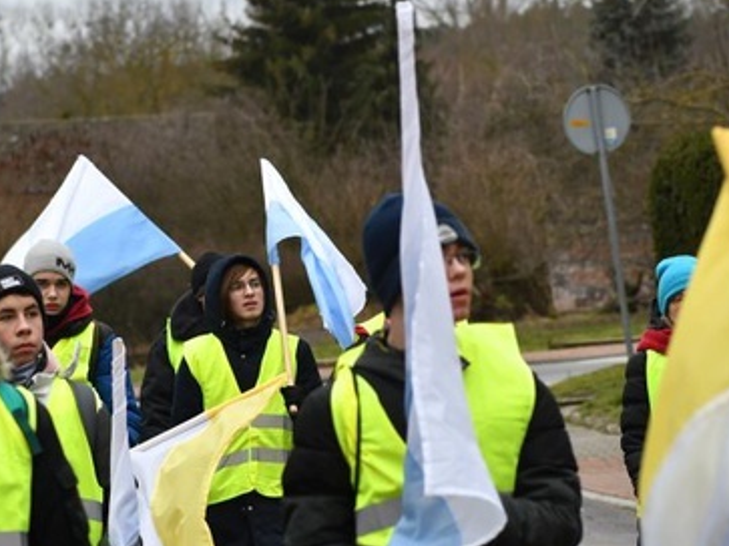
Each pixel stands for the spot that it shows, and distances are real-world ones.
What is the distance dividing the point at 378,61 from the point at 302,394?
152 ft

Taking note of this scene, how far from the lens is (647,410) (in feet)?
27.8

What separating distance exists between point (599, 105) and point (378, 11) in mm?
37533

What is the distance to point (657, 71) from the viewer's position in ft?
163

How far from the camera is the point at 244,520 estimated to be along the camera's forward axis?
9771mm

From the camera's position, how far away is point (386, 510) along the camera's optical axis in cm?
511

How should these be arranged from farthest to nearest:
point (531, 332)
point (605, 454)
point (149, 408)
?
point (531, 332)
point (605, 454)
point (149, 408)

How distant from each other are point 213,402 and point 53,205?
1603mm

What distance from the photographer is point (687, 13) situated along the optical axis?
5920cm

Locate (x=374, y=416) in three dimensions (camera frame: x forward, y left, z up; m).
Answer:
(5.14, -0.02, -0.32)

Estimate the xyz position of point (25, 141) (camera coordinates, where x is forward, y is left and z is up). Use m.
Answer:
(58.24, 8.41, 3.26)

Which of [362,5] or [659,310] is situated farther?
[362,5]

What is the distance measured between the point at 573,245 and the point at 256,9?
1437 cm

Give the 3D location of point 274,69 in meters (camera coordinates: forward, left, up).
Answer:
(54.65, 2.10, 4.75)

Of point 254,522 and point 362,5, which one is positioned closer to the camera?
point 254,522

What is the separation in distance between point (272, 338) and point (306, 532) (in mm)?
5091

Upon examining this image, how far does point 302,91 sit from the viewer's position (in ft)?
179

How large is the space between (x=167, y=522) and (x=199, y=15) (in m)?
61.6

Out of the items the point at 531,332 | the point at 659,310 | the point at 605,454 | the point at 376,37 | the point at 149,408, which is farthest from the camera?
the point at 376,37

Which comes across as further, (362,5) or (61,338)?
(362,5)

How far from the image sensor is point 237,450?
9.88m

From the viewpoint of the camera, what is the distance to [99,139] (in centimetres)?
5550

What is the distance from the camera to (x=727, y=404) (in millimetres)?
3383
